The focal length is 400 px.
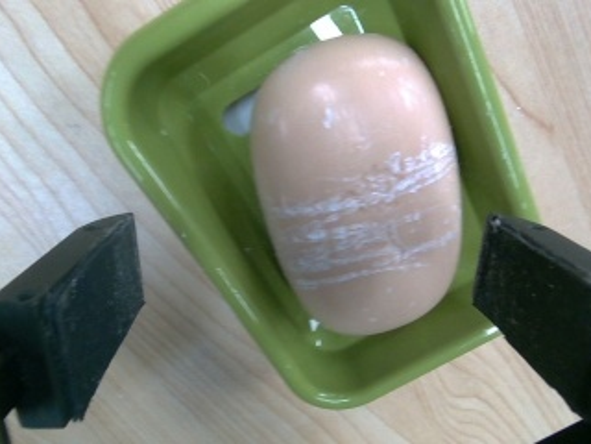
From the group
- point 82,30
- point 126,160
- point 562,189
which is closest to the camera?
point 126,160

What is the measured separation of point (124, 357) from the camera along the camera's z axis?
161mm

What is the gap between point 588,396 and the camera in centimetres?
6.7

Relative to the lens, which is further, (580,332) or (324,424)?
(324,424)

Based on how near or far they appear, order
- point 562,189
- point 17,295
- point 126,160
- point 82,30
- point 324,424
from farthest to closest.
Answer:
point 324,424, point 562,189, point 82,30, point 126,160, point 17,295

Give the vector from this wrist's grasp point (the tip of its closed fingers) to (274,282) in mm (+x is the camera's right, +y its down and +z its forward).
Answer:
(-14, 15, 31)

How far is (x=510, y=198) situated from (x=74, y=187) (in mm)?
140

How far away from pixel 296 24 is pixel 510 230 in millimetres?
82

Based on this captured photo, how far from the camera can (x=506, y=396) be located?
0.639 feet

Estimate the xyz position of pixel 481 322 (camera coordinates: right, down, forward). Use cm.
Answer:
(6.1, 3.3, 13.4)

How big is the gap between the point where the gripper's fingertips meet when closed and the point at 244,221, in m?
0.037

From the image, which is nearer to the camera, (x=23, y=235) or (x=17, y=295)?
(x=17, y=295)

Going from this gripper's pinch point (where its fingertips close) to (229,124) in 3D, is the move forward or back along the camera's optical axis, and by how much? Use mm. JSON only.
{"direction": "forward", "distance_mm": 20}

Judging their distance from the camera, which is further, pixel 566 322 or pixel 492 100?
pixel 492 100

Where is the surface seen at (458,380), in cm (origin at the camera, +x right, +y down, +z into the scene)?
(7.6, 7.3, 18.8)

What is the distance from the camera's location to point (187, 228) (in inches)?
4.31

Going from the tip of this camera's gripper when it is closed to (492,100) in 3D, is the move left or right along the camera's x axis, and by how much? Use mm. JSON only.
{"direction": "right", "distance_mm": 45}

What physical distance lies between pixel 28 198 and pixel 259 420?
0.132 meters

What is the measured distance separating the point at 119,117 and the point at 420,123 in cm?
6.8

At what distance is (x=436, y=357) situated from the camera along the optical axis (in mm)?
133

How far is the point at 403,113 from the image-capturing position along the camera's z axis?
80 millimetres

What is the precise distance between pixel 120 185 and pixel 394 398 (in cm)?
15.0

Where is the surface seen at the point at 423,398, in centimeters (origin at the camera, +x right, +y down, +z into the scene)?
(6.0, 8.3, 18.9)

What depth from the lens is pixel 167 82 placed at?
117 mm

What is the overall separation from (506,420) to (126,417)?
18.1cm

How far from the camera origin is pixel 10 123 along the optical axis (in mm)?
126

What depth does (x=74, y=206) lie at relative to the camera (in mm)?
138
